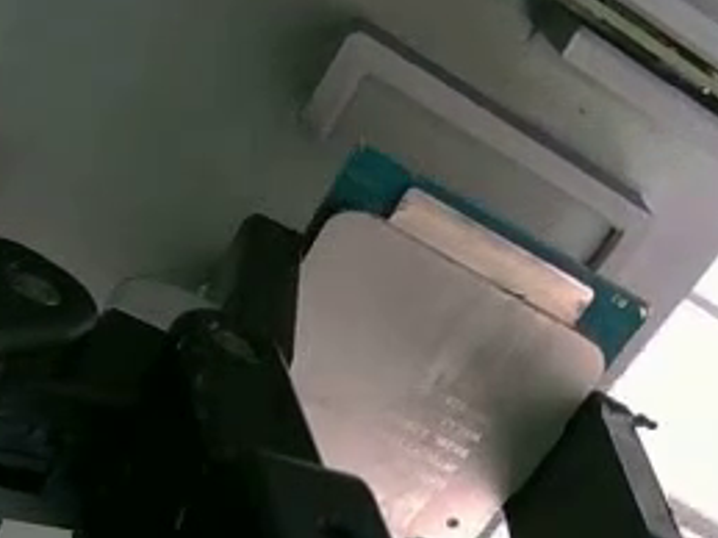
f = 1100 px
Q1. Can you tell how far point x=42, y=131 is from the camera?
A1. 18.7 centimetres

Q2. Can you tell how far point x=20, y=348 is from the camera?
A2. 10.0 centimetres

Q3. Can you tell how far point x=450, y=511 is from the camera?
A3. 15.0 centimetres

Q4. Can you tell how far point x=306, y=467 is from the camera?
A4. 9.3 centimetres

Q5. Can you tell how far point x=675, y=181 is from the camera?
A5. 18.7 centimetres

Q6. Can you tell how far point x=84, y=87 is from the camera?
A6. 18.4 centimetres

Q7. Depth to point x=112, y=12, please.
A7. 18.0 centimetres

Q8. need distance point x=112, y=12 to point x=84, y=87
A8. 1.3 centimetres

